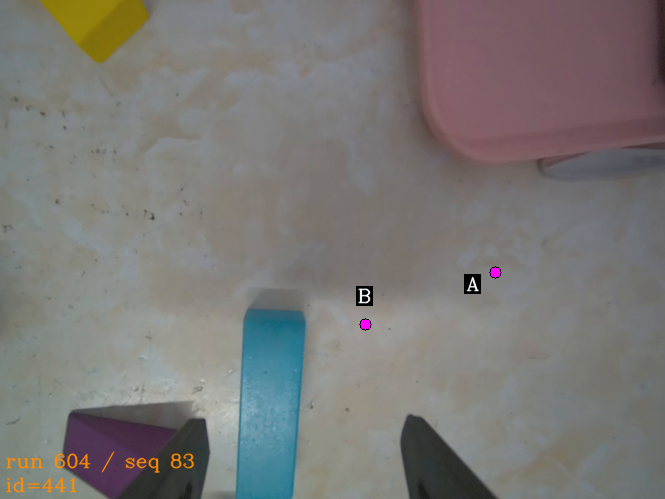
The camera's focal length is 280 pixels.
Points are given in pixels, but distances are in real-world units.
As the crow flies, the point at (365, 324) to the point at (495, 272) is 8.0 cm.
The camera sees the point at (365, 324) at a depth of 15.4 cm.
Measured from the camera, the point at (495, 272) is 16.7 cm away.
